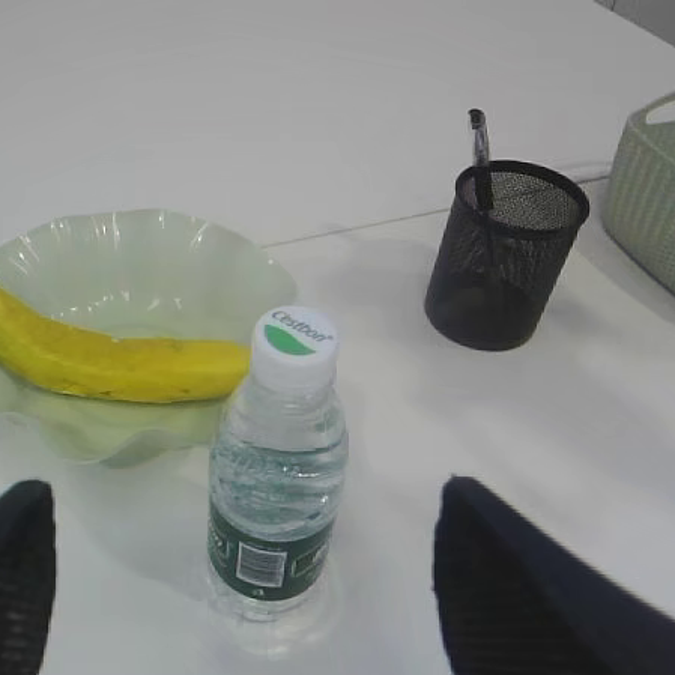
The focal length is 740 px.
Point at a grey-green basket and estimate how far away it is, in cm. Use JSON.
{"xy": [657, 214], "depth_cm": 56.5}
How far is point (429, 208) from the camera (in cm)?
65.4
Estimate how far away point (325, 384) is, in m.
0.27
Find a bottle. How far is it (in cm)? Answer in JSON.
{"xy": [280, 451], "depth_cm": 29.1}
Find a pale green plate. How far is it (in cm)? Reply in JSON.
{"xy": [133, 271], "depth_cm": 53.3}
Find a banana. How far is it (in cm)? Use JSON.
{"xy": [66, 360], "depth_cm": 45.3}
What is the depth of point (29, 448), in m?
0.45
